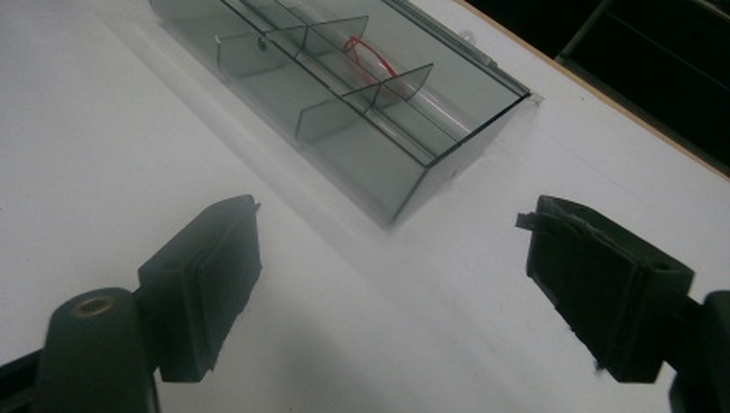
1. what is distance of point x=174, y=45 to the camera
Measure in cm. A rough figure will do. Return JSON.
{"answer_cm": 21}
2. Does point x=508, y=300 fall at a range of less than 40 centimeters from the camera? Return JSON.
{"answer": true}
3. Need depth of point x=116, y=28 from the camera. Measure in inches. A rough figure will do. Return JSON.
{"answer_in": 8}
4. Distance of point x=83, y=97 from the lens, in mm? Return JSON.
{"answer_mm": 162}
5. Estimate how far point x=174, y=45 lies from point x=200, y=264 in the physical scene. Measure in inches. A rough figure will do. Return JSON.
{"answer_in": 7}
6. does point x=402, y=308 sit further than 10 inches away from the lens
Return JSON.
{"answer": false}
